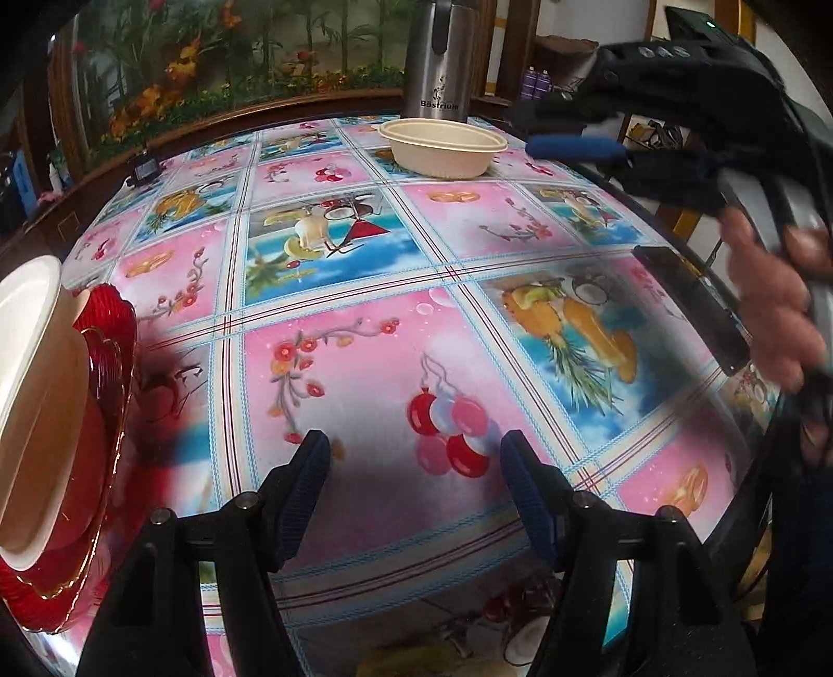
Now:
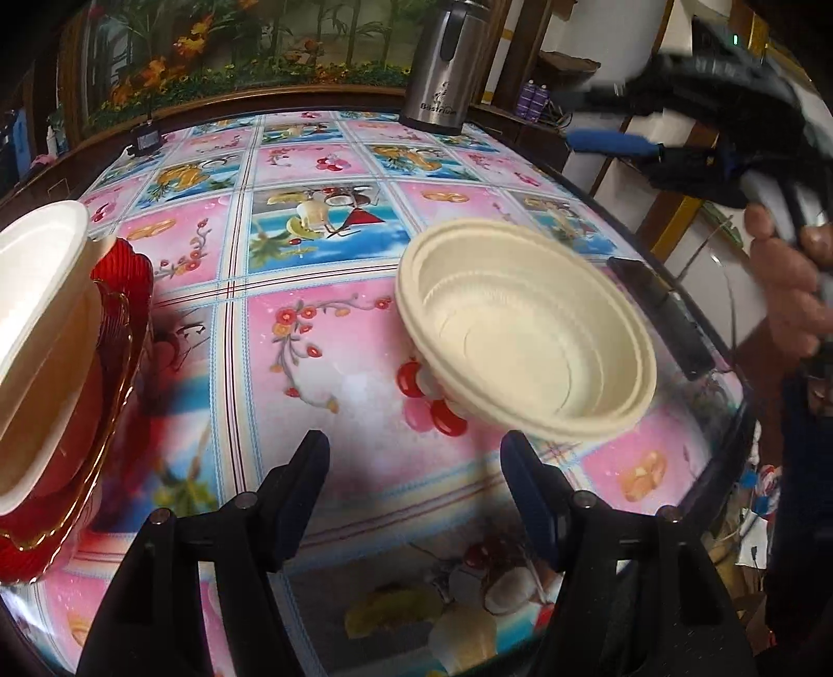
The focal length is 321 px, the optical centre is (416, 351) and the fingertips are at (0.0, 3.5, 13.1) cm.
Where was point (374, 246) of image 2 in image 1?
[378, 261]
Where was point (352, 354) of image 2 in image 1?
[357, 389]
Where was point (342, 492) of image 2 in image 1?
[350, 546]
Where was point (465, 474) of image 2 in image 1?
[486, 520]
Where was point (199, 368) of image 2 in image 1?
[198, 415]
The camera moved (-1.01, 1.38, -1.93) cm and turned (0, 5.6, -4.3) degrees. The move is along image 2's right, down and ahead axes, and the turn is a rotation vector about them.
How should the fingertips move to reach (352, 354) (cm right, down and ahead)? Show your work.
Match in image 1: (357, 389)
Lens distortion: small
Corrected for the turn = (357, 389) rotated by (0, -5.6, 4.3) degrees = (321, 384)
Parallax in x = 321 - 352 = -31 px
Pixels from centre = 321 - 416 = -95 px
Depth = (focal length * move right - pixels from centre * move ahead) / parallax = (321 * (-1.01) - (-95) * (-1.93)) / (-31) = (-324.21 - 183.35) / (-31) = -507.56 / (-31) = 16.4 cm
Right of the camera = (x - centre x) * depth / focal length = (352 - 416) * 16.4 / 321 = -3.3 cm
Down from the camera = (y - centre y) * depth / focal length = (354 - 351) * 16.4 / 321 = 0.2 cm
Offset = (right, down, depth) - fingertips = (-3.3, 0.2, 16.4) - (0.0, 3.5, 13.1) = (-3.3, -3.3, 3.3) cm
Between the fingers? no
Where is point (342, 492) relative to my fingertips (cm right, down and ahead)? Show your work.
Match in image 1: (350, 546)
Lens distortion: too large to triangulate
Estimated depth ≈ 11.9 cm
Right of the camera ≈ -3.0 cm
Down from the camera ≈ 5.7 cm
Offset = (right, down, depth) - fingertips = (-3.0, 5.7, 11.9) - (0.0, 3.5, 13.1) = (-3.0, 2.2, -1.2) cm
Between the fingers? no
